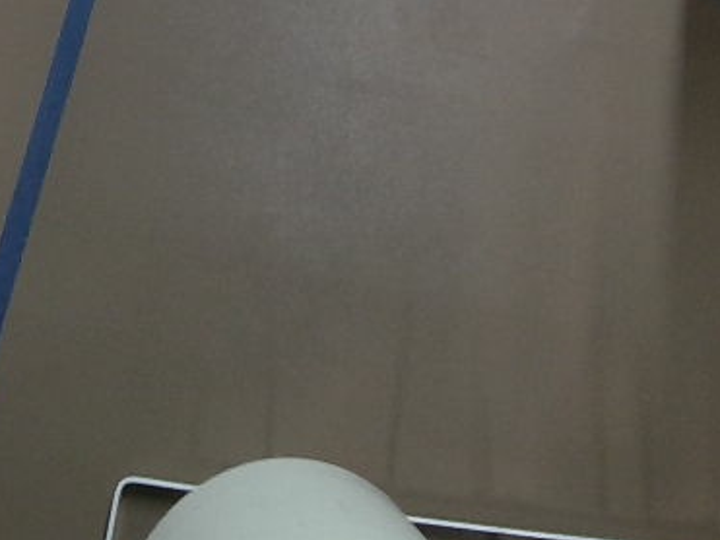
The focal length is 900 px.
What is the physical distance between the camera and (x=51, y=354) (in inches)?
12.88

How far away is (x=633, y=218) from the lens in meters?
0.379

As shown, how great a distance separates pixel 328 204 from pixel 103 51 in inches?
4.36

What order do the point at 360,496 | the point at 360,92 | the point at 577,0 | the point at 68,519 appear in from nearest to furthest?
the point at 360,496
the point at 68,519
the point at 360,92
the point at 577,0

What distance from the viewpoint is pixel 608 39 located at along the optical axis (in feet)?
1.286

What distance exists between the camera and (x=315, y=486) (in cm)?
18.9

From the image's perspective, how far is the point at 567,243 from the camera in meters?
0.372

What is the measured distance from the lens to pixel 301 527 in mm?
171

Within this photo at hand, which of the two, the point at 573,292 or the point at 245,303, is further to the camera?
the point at 573,292

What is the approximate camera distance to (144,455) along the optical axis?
1.072ft

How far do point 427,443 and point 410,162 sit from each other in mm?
111

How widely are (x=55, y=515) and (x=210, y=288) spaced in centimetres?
9.9

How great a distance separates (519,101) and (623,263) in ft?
0.255

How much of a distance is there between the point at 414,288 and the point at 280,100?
3.66 inches

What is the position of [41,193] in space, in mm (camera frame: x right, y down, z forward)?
(-123, -29, 337)

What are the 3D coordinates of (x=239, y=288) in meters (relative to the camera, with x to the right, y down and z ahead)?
(-0.046, 0.007, 0.344)

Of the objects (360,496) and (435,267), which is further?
(435,267)

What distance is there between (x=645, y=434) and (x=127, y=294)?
206mm

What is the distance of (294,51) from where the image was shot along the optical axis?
1.201ft

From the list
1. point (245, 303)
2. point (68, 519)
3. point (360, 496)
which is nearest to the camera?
point (360, 496)

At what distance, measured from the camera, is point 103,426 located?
32.6cm

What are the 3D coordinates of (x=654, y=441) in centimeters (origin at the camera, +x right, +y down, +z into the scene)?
(11.2, 6.5, 36.3)

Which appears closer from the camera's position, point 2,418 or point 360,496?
point 360,496
